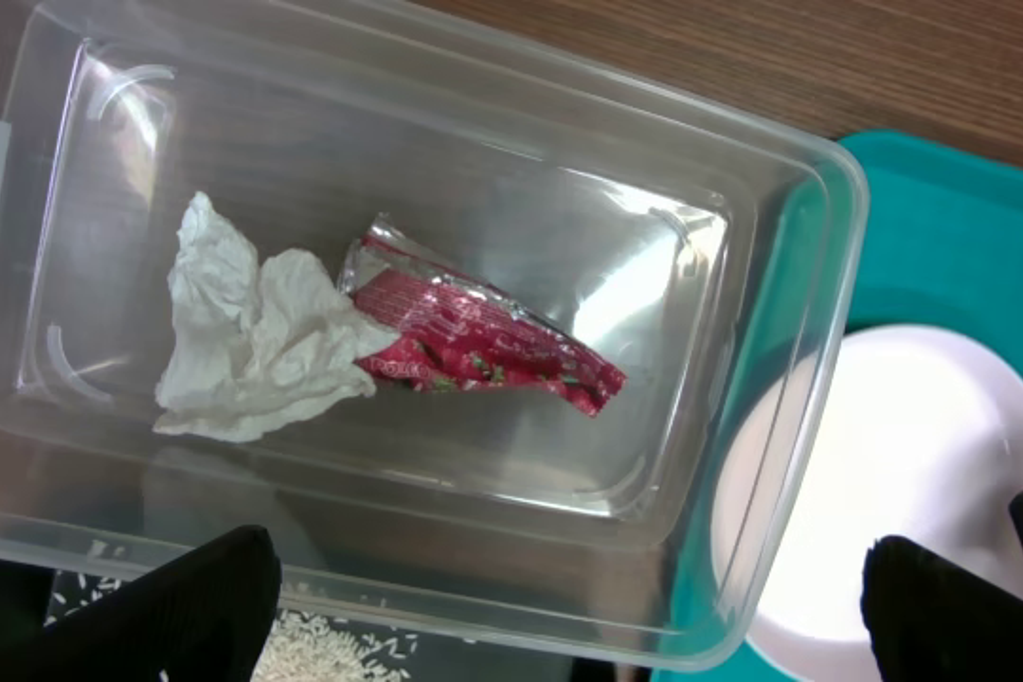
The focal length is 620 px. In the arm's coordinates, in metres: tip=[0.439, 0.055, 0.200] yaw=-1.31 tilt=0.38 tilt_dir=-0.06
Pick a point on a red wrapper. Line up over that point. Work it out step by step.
Red wrapper: at (478, 343)
Going straight down, the gripper lands at: (521, 384)
Error right in the picture ≈ -0.018 m
Error up in the picture ≈ 0.018 m
Picture right, in the arm's axes = (cos(yaw), sin(yaw)) = (cos(-1.31), sin(-1.31)) = (0.258, -0.966)
Picture up, in the arm's axes = (-sin(yaw), cos(yaw)) = (0.966, 0.258)
Move = error right · picture right + error up · picture up = -0.018 · (0.258, -0.966) + 0.018 · (0.966, 0.258) = (0.013, 0.022) m
Goal = tip + move = (0.439, 0.055) + (0.013, 0.022) = (0.452, 0.077) m
Distance to move = √(0.013² + 0.022²) = 0.026 m
Already lined up (within 0.02 m)? 0.026 ≥ 0.02, so no
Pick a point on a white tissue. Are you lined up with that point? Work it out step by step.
White tissue: at (275, 334)
Going straight down, the gripper lands at: (521, 384)
Error right in the picture ≈ -0.096 m
Error up in the picture ≈ 0.023 m
Picture right, in the arm's axes = (cos(yaw), sin(yaw)) = (cos(-1.31), sin(-1.31)) = (0.258, -0.966)
Picture up, in the arm's axes = (-sin(yaw), cos(yaw)) = (0.966, 0.258)
Move = error right · picture right + error up · picture up = -0.096 · (0.258, -0.966) + 0.023 · (0.966, 0.258) = (-0.003, 0.099) m
Goal = tip + move = (0.439, 0.055) + (-0.003, 0.099) = (0.436, 0.154) m
Distance to move = √((-0.003)² + 0.099²) = 0.099 m
Lined up (within 0.02 m)? 0.099 ≥ 0.02, so no
